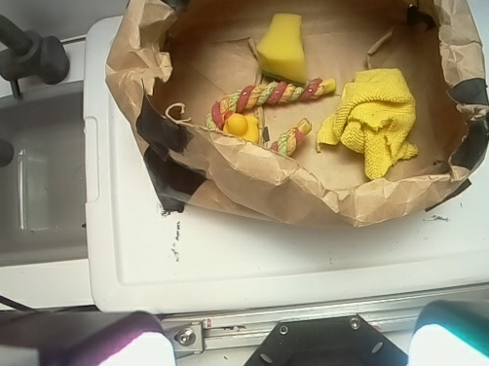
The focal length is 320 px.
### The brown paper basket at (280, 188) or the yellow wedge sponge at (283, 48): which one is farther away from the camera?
The yellow wedge sponge

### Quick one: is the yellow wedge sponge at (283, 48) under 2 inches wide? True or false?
True

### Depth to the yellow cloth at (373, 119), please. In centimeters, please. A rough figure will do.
26 centimeters

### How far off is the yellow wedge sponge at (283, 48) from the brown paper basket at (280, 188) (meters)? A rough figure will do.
0.15 meters

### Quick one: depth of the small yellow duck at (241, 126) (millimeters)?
275 millimeters

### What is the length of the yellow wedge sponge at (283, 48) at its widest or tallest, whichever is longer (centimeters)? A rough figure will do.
6 centimeters

